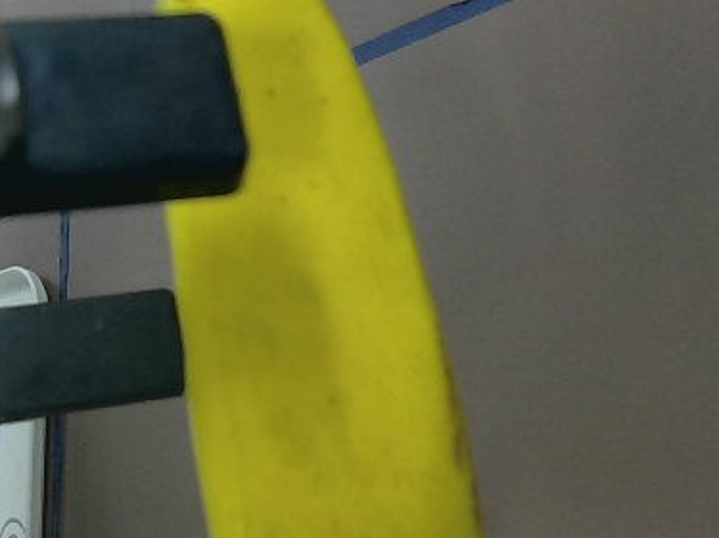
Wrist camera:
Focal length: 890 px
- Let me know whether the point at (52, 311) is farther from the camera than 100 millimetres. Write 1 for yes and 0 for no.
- 1
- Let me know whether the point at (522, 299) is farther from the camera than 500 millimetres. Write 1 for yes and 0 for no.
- 0
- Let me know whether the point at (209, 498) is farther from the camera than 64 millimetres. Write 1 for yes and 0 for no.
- 1
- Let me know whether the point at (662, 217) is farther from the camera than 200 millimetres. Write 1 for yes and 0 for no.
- 1
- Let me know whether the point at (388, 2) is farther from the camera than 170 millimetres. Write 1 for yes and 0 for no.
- 1
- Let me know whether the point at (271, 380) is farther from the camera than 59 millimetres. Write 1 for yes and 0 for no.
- 1
